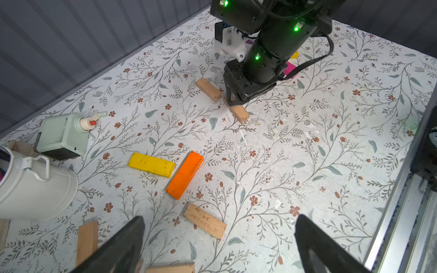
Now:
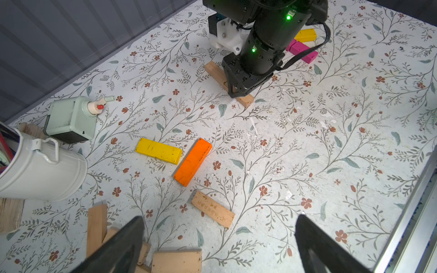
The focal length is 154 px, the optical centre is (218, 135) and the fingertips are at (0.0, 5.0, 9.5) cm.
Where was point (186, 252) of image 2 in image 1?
[179, 266]
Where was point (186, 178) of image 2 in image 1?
[178, 191]
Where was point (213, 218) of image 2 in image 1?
[205, 230]
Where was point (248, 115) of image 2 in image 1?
[238, 127]
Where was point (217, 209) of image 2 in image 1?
[209, 220]
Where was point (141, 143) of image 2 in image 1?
[133, 158]
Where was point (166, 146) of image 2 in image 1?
[159, 160]
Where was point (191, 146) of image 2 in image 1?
[183, 159]
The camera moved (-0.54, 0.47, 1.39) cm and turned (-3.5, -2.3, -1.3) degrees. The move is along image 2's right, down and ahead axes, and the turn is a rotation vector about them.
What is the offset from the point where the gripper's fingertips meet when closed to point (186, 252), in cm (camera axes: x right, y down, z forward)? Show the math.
Same point in image 1: (179, 266)
Lens distortion: small
With the camera's turn undone = (179, 266) rotated by (3.5, 2.3, 1.3) degrees = (185, 249)
Parallax in y = 249 - 252 = -3 px, too small to triangulate
Depth by eye: about 23.6 cm
Right of the camera: about -4.9 cm
Down from the camera: about 16.9 cm
From the fingertips = (right, down, depth) - fingertips = (-4.9, 16.9, 23.6) - (0.0, 5.0, 9.5) = (-4.9, 11.9, 14.1) cm
Between the fingers? no
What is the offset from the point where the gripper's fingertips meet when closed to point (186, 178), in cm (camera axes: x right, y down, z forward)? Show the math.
Same point in image 1: (178, 191)
Lens distortion: small
With the camera's turn undone = (178, 191) rotated by (3.5, 2.3, 1.3) degrees = (184, 179)
Parallax in x = 184 - 186 = -2 px, too small to triangulate
Depth by eye: about 27.8 cm
Right of the camera: about -5.8 cm
Down from the camera: about 7.3 cm
From the fingertips = (right, down, depth) - fingertips = (-5.8, 7.3, 27.8) - (0.0, 5.0, 9.5) = (-5.8, 2.3, 18.3) cm
Between the fingers? no
